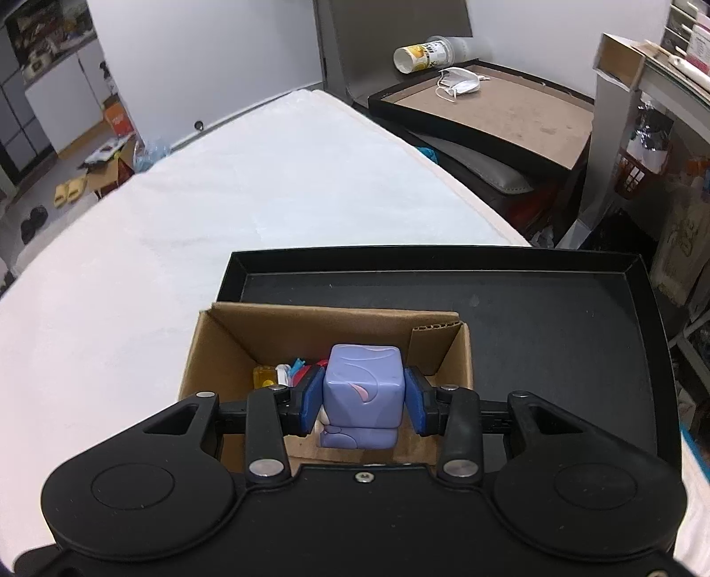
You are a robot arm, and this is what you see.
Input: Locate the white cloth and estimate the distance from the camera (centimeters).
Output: (222, 213), 37.9 centimetres
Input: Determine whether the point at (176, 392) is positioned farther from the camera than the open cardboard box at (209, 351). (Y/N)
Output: Y
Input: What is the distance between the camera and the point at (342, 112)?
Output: roughly 47.6 centimetres
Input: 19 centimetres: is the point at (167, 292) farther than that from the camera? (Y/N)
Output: Y
